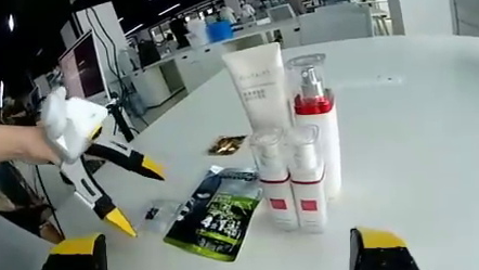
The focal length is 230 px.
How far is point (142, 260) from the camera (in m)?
0.253
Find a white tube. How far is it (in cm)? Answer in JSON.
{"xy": [256, 68], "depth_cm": 21.2}
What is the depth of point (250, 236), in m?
0.242
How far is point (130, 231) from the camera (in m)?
0.257
